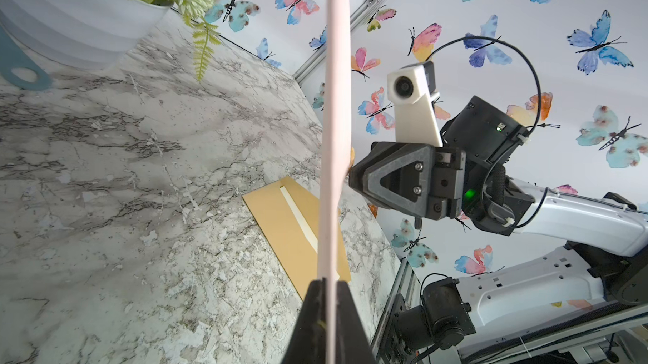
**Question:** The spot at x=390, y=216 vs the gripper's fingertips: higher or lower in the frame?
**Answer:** higher

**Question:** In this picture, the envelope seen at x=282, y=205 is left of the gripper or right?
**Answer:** left

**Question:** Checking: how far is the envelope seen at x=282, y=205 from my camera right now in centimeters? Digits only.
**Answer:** 42.7

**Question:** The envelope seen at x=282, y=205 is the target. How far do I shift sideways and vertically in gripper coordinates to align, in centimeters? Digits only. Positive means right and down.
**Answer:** (-7.5, 18.2)

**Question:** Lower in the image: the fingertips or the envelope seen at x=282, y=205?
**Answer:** the fingertips

